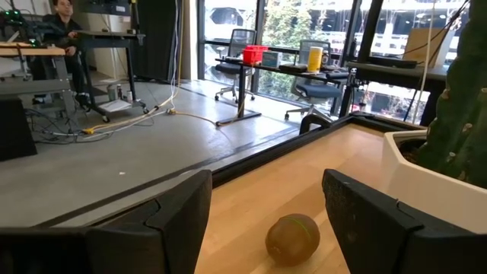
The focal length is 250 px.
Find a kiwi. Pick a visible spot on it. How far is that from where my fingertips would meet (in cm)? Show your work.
Where the fingertips would meet: at (268, 182), depth ≈ 11.0 cm
Kiwi: at (293, 237), depth ≈ 26.1 cm
Forward = object depth - fingertip depth = 26.1 - 11.0 = 15.1 cm
Right of the fingertips ≈ 4.0 cm
Down from the fingertips ≈ 8.5 cm
Total distance = sqrt(forward^2 + right^2 + down^2) = sqrt(15.1^2 + 4.0^2 + 8.5^2) = 17.8 cm
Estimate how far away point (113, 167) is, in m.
1.910
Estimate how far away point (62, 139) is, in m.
2.285
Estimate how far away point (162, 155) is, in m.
2.155
